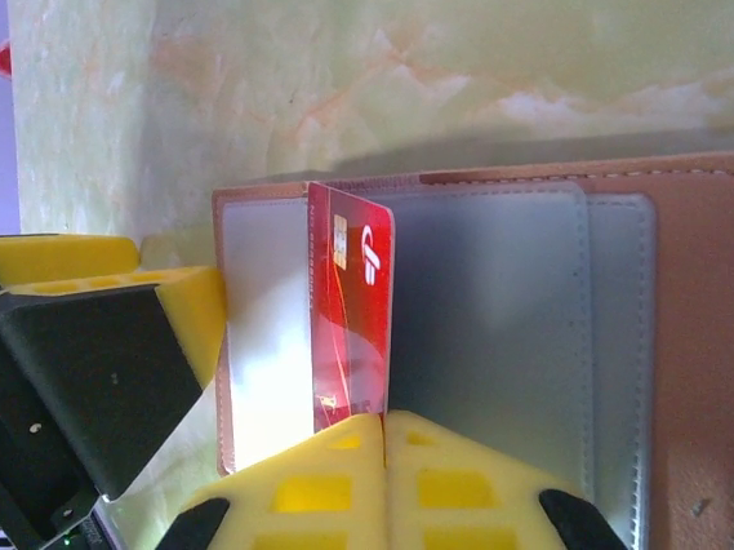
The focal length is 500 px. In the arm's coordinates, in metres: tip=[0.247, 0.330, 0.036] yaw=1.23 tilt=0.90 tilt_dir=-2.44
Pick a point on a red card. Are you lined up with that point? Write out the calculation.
Red card: pixel (351, 306)
Spot straight below the gripper: (453, 409)
Gap right in the picture ≈ -0.015 m
Gap up in the picture ≈ 0.022 m
Picture right, in the arm's axes = (cos(yaw), sin(yaw)) = (cos(1.23), sin(1.23)) = (0.334, 0.942)
Picture up, in the arm's axes = (-sin(yaw), cos(yaw)) = (-0.942, 0.334)
Move = gap right * picture right + gap up * picture up = -0.015 * (0.334, 0.942) + 0.022 * (-0.942, 0.334) = (-0.026, -0.007) m
Target = tip + move = (0.247, 0.330) + (-0.026, -0.007) = (0.221, 0.323) m
Distance to move = sqrt((-0.026)^2 + (-0.007)^2) = 0.027 m
Lined up (within 0.02 m)? 0.027 >= 0.02, so no
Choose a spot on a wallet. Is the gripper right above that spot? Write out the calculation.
Wallet: pixel (692, 358)
Spot straight below the gripper: (453, 409)
Gap right in the picture ≈ 0.045 m
Gap up in the picture ≈ 0.018 m
Picture right, in the arm's axes = (cos(yaw), sin(yaw)) = (cos(1.23), sin(1.23)) = (0.334, 0.942)
Picture up, in the arm's axes = (-sin(yaw), cos(yaw)) = (-0.942, 0.334)
Move = gap right * picture right + gap up * picture up = 0.045 * (0.334, 0.942) + 0.018 * (-0.942, 0.334) = (-0.002, 0.048) m
Target = tip + move = (0.247, 0.330) + (-0.002, 0.048) = (0.245, 0.378) m
Distance to move = sqrt((-0.002)^2 + 0.048^2) = 0.048 m
Lined up (within 0.02 m)? 0.048 >= 0.02, so no
